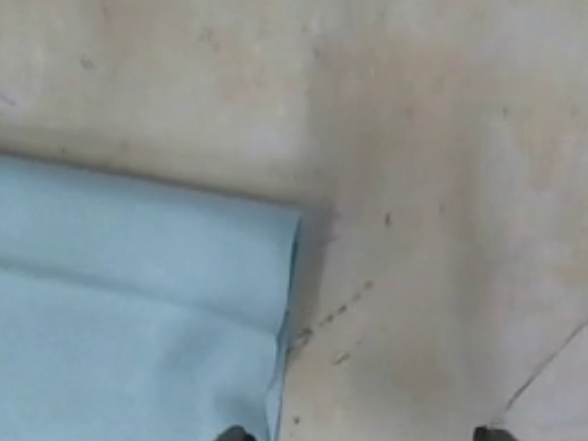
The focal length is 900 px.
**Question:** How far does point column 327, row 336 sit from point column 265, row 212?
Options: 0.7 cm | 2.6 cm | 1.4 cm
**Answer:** 2.6 cm

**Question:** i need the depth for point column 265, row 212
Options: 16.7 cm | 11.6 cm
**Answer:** 16.7 cm

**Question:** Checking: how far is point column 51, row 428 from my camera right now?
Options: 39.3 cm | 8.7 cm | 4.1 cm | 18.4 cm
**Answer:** 18.4 cm

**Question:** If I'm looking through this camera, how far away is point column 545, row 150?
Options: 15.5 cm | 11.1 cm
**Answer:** 15.5 cm

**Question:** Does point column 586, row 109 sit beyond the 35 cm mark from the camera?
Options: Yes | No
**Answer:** No

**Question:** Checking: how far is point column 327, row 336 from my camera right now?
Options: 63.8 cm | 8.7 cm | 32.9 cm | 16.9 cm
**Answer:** 16.9 cm

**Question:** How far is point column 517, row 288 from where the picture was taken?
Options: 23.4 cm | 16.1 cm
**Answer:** 16.1 cm

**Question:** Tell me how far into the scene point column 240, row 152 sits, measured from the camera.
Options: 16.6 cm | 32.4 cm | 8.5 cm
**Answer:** 16.6 cm

